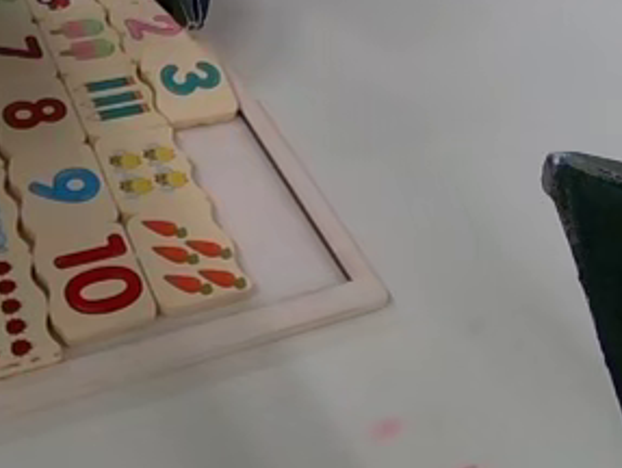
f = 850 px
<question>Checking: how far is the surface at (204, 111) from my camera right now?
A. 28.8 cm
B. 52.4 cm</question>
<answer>A</answer>
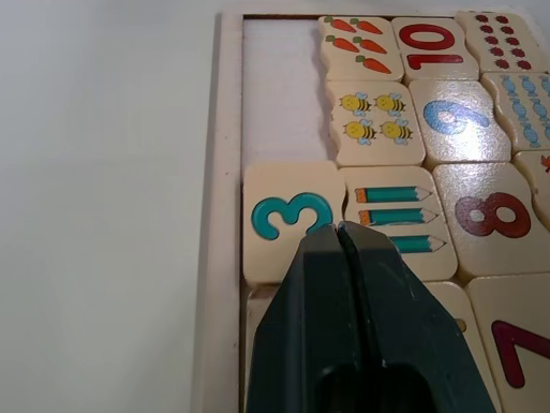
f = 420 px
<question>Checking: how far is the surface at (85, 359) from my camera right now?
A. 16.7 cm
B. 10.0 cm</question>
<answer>B</answer>
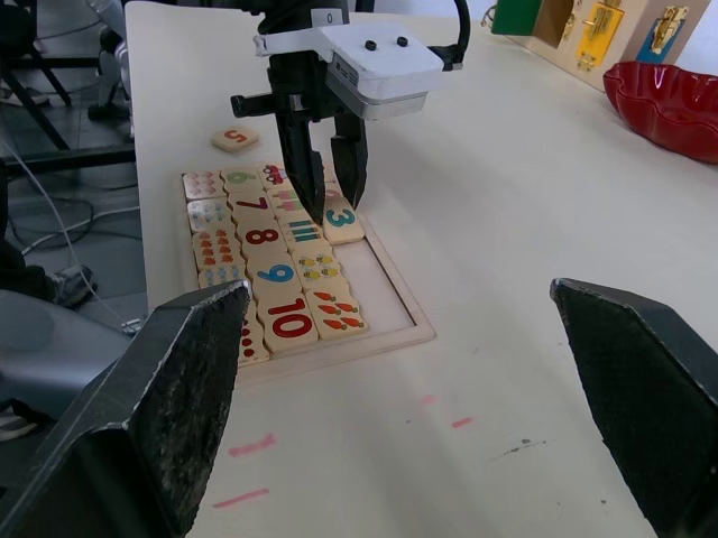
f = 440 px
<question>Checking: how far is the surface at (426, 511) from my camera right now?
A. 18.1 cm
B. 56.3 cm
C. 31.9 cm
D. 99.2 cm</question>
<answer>A</answer>
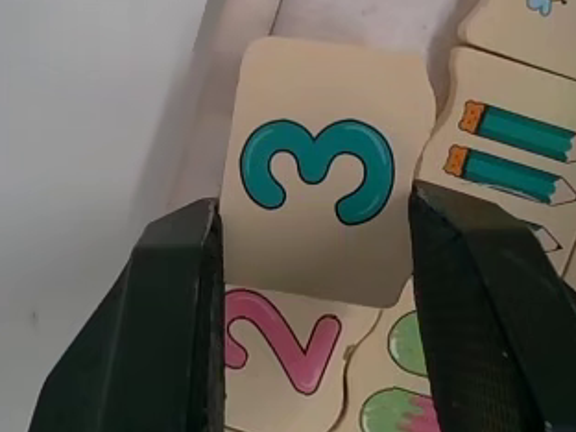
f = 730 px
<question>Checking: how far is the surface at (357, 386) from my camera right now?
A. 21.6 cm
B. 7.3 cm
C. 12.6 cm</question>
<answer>C</answer>
